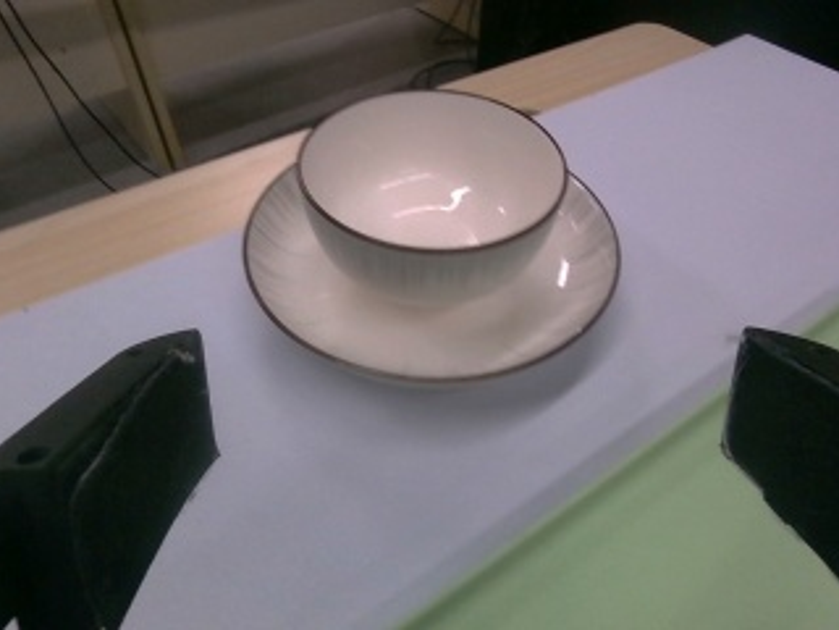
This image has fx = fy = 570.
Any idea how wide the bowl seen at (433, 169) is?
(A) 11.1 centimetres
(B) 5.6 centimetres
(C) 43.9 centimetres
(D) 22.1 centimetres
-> A
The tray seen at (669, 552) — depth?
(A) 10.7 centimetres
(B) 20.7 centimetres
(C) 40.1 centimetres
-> B
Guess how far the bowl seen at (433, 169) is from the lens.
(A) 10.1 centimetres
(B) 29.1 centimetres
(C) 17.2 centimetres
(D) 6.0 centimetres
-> B
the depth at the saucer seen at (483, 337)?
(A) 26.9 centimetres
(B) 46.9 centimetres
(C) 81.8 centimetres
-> A
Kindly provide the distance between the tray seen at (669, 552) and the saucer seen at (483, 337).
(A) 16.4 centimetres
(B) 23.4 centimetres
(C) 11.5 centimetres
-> C
